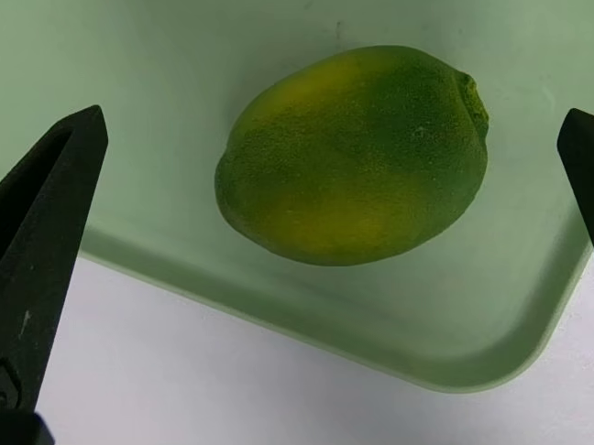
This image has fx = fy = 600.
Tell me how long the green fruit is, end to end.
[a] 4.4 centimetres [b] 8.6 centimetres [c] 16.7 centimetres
b
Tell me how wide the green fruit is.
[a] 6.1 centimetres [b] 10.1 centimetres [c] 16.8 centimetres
a
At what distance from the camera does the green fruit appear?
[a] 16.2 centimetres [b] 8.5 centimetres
a
